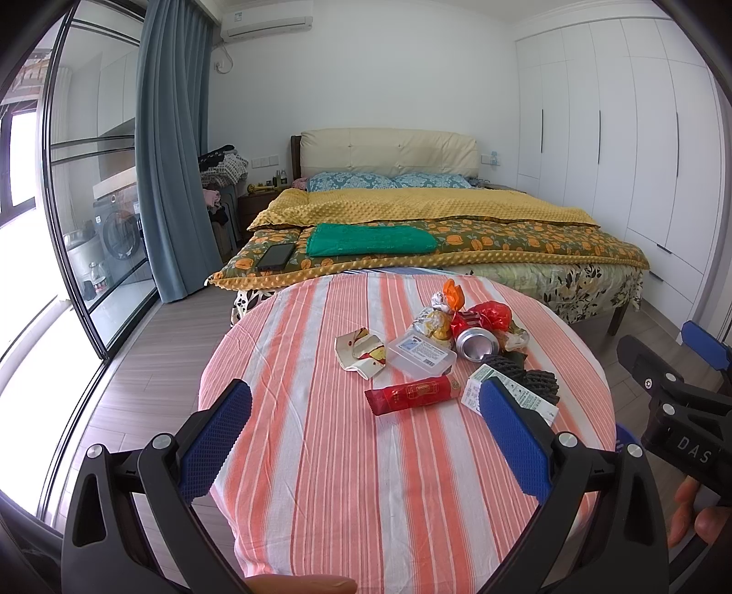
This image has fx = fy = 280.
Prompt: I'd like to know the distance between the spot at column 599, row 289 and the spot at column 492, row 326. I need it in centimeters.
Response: 89.1 cm

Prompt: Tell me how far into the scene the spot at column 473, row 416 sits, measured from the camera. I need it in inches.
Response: 12.5 in

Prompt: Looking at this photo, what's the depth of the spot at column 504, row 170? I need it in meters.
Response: 2.525 m

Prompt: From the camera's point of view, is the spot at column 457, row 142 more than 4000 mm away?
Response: no

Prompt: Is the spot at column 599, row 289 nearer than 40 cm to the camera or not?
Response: no

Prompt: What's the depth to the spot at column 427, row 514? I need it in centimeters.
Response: 21.4 cm

